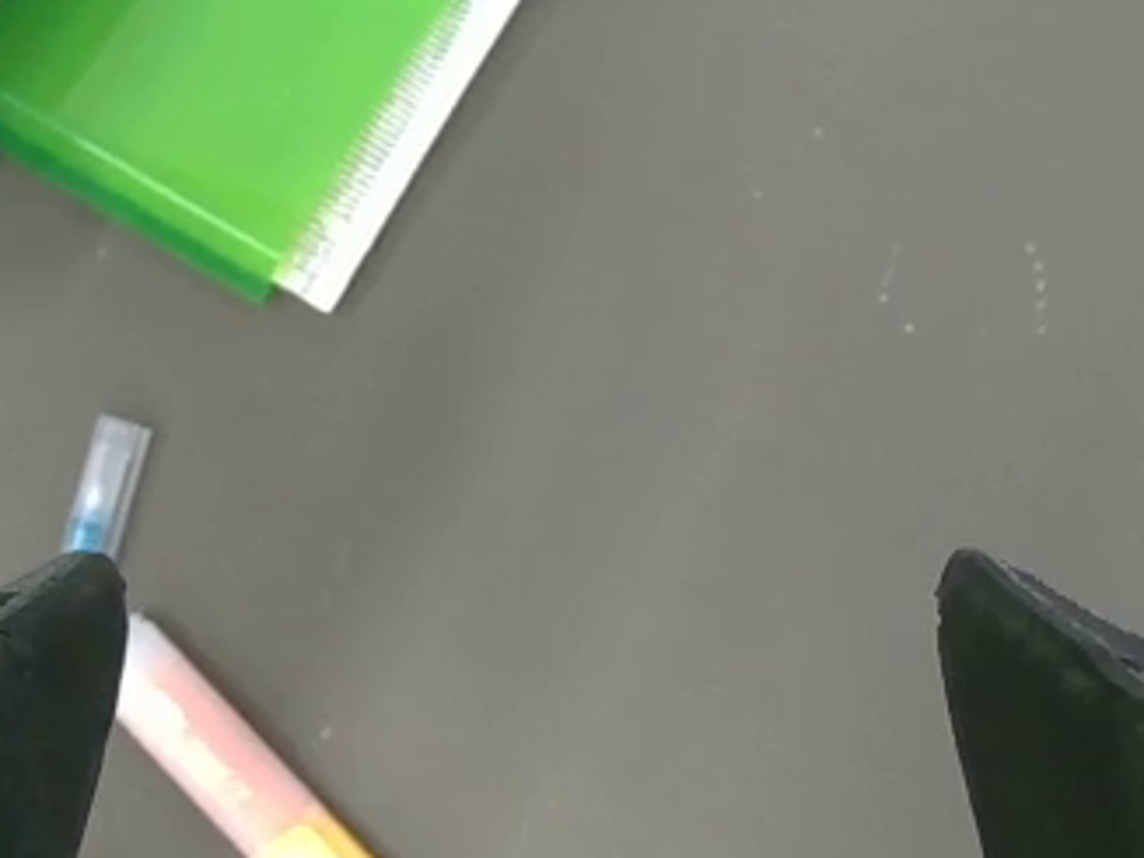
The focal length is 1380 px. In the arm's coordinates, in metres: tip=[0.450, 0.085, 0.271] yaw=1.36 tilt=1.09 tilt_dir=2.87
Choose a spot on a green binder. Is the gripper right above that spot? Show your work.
Green binder: pixel (225, 8)
Where the gripper would land: (430, 648)
Gap right in the image: about -0.067 m
Gap up in the image: about 0.187 m
Image right, in the arm's axes = (cos(yaw), sin(yaw)) = (cos(1.36), sin(1.36)) = (0.209, 0.978)
Image up, in the arm's axes = (-sin(yaw), cos(yaw)) = (-0.978, 0.209)
Move = gap right * image right + gap up * image up = -0.067 * (0.209, 0.978) + 0.187 * (-0.978, 0.209) = (-0.197, -0.026) m
New position = tip + move = (0.450, 0.085) + (-0.197, -0.026) = (0.253, 0.059) m
Length of the move = sqrt((-0.197)^2 + (-0.026)^2) = 0.199 m
Lined up (within 0.02 m)? 0.199 >= 0.02, so no
